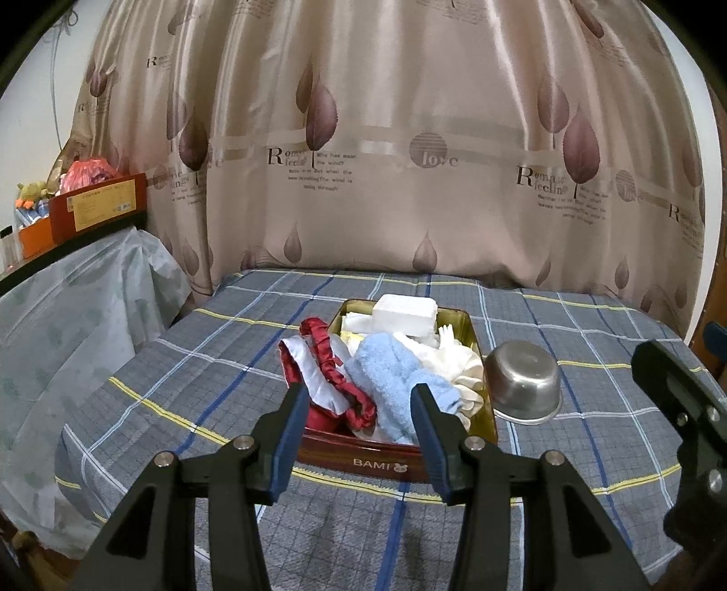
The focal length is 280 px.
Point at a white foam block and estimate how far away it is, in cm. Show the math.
Location: (407, 314)
Opposite edges: (372, 312), (436, 318)
Apparent span = √((436 - 372)² + (318 - 312)²) = 64 px
Real span ≈ 7.2 cm
Depth = focal length · real span / apparent span = 280 · 7.2 / 64 = 31.5 cm
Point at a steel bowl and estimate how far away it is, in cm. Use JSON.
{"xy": [521, 372], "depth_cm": 26.2}
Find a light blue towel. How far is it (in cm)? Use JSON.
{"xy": [382, 368], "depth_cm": 23.6}
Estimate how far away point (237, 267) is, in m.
0.660
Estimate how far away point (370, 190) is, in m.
0.507
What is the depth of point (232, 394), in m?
0.286
